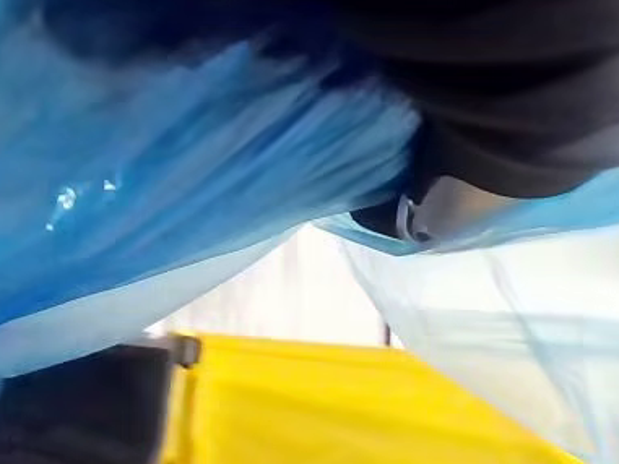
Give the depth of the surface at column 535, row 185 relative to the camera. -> about 8.5 cm
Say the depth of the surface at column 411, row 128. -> about 8.3 cm
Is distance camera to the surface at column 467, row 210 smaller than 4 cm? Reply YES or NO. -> NO
